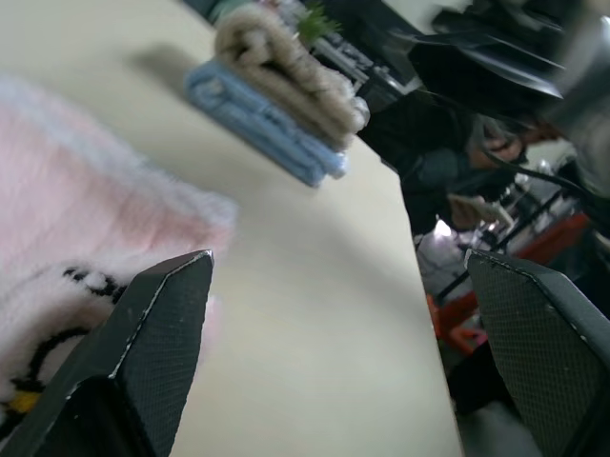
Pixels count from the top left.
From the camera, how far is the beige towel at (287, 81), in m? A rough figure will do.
0.33 m
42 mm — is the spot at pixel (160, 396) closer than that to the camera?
no
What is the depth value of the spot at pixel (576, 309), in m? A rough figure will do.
0.07 m
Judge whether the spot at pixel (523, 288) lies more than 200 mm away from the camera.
no
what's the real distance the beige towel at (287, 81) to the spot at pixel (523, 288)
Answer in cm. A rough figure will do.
30 cm
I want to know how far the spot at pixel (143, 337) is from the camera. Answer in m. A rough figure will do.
0.06 m
